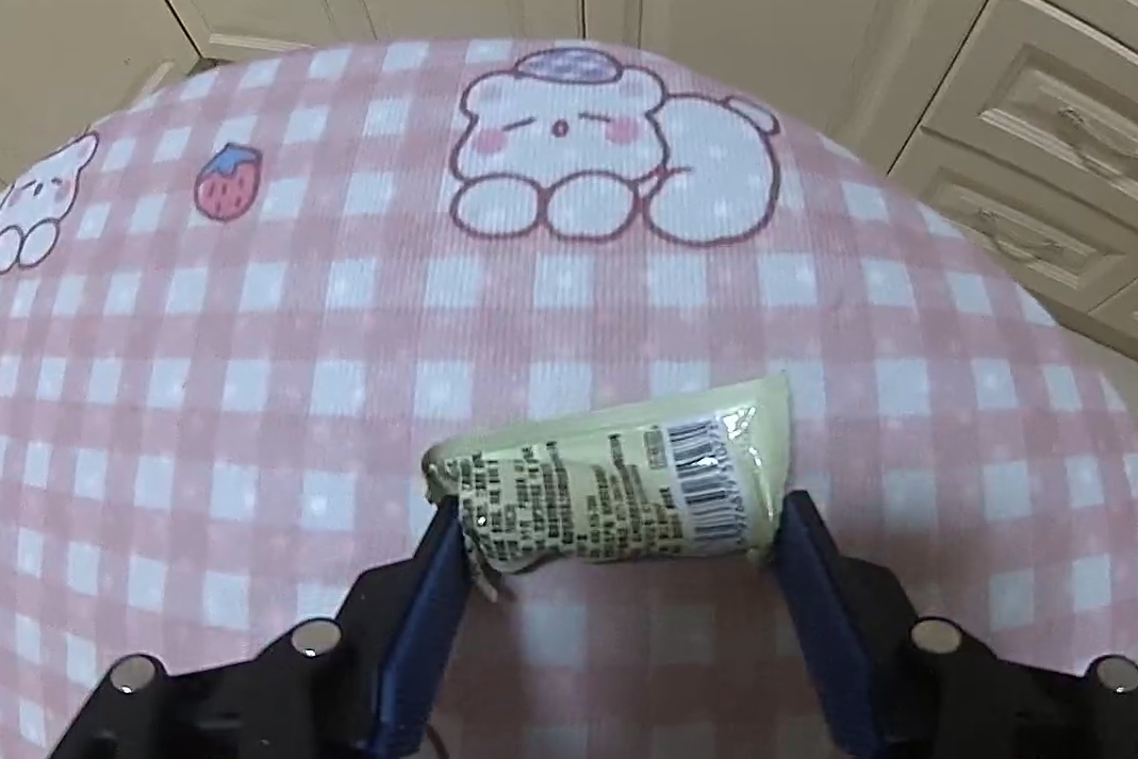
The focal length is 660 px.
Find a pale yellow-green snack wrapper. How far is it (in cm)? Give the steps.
Pixel: (617, 496)
Opposite edges: (602, 409), (631, 559)
Size in the image = sqrt((631 - 602)^2 + (559 - 409)^2) = 153 px
Real size ≈ 2.9 cm
Depth = focal length * real size / size in the image = 660 * 2.9 / 153 = 12.5 cm
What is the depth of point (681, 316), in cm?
13.7
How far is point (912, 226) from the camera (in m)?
0.15
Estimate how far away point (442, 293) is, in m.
0.14
